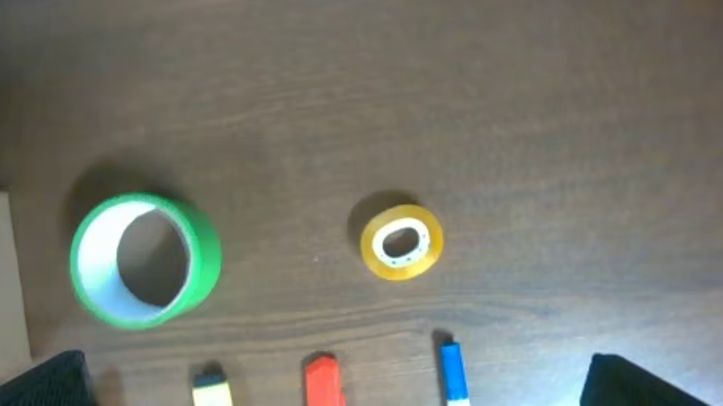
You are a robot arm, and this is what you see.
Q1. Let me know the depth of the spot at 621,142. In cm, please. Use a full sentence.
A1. Measured from the camera, the spot at 621,142 is 38.0 cm away.

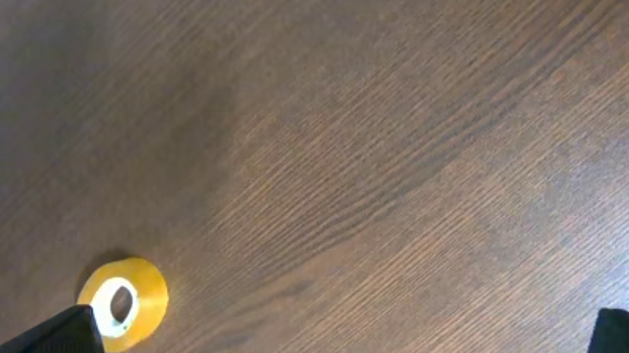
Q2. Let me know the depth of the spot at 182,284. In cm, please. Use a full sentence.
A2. Measured from the camera, the spot at 182,284 is 34.3 cm away.

